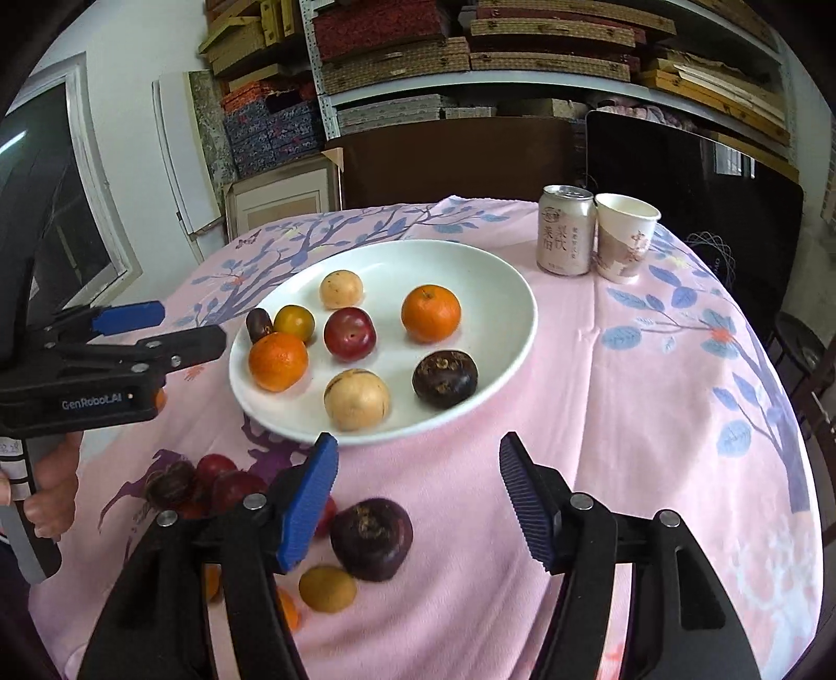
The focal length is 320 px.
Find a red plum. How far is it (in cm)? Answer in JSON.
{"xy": [350, 333], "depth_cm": 23.1}
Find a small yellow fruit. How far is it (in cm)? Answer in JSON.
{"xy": [327, 588], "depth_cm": 12.0}
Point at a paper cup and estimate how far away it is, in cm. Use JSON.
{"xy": [624, 237], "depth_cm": 25.5}
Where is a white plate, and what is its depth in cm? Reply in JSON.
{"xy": [512, 292], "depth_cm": 25.9}
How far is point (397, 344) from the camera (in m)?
0.27
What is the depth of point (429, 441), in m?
0.20
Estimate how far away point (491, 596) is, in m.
0.12
